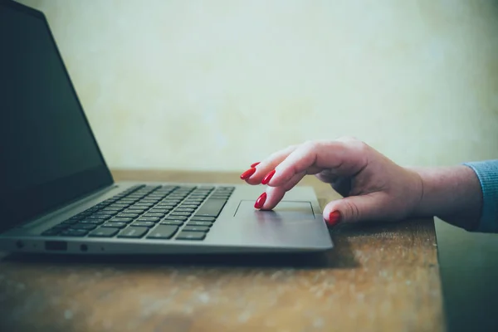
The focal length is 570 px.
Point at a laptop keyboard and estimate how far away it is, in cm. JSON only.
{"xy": [149, 213], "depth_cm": 49.6}
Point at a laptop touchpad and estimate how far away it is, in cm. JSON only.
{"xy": [277, 212], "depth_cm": 53.3}
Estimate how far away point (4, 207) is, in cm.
46.6
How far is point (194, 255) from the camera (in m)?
0.436
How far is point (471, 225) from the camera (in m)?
0.602
